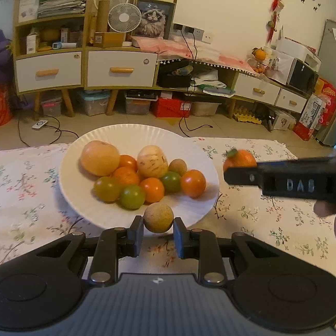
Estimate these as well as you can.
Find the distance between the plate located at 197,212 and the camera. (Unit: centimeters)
I'd estimate 21.3 centimeters.
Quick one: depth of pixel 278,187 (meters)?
That's 0.108 meters.
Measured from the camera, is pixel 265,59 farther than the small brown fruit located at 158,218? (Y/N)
Y
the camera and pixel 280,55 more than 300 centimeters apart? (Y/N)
N
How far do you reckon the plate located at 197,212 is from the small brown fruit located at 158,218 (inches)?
I get 3.1 inches.
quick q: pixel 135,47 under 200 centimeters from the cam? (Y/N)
Y
